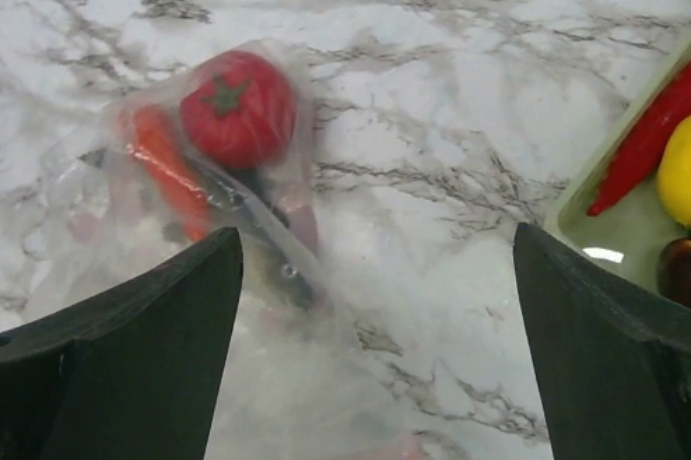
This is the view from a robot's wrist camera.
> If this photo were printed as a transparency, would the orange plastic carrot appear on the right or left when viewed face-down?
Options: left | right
right
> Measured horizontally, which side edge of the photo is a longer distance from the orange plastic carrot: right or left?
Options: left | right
right
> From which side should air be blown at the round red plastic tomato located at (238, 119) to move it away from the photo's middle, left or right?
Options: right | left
right
